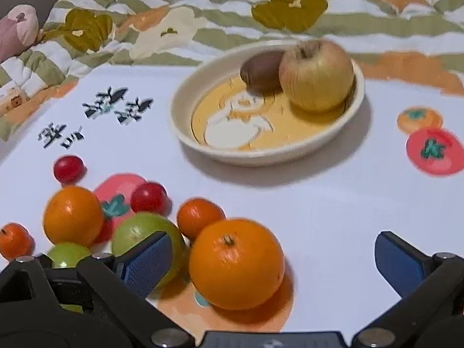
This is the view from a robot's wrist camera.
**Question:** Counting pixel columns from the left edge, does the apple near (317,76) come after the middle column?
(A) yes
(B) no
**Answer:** A

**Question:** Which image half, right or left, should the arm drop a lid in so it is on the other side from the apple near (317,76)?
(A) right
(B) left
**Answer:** B

